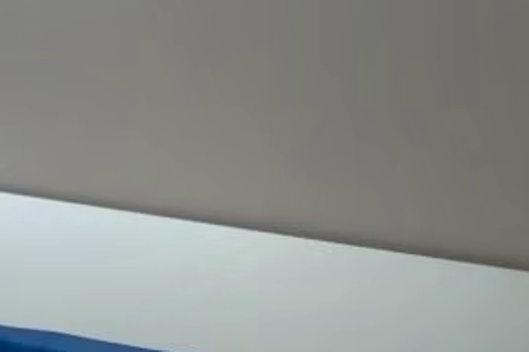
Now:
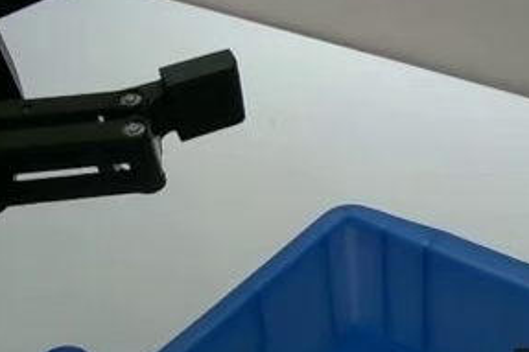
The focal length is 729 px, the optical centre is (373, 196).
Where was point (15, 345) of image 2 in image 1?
out of view
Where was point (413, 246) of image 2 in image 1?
[28, 348]
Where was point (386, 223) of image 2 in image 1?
[3, 335]
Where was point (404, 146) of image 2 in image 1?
[55, 274]
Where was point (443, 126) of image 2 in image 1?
[93, 251]
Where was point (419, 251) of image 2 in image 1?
out of view
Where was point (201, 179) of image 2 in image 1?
out of view
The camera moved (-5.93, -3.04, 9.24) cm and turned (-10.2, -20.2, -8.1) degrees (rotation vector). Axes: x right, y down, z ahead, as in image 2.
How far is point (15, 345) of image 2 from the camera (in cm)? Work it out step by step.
Match in image 1: out of view, so can't triangulate
Estimated depth ≈ 38.8 cm
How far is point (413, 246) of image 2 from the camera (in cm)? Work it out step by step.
Match in image 1: (28, 348)
Lens distortion: small
Without the rotation = (28, 348) rotated by (10.2, 20.2, 8.1) degrees = (303, 180)
Shift in x = 303 - 413 = -110 px
Pixels from centre = 303 - 373 = -70 px
Depth = (focal length × move right - pixels from centre × move ahead) / shift = (729 × (-5.93) - (-70) × 9.24) / (-110) = (-4322.97 - (-646.8)) / (-110) = -3676.17 / (-110) = 33.4 cm
